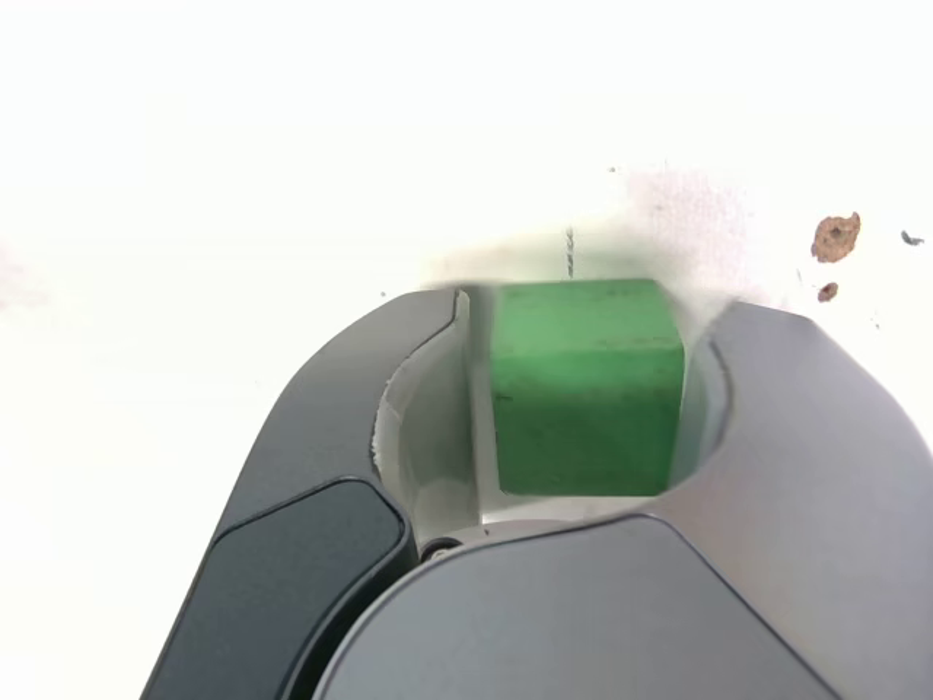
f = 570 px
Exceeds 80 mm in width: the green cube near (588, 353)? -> No.
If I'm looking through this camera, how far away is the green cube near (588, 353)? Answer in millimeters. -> 115
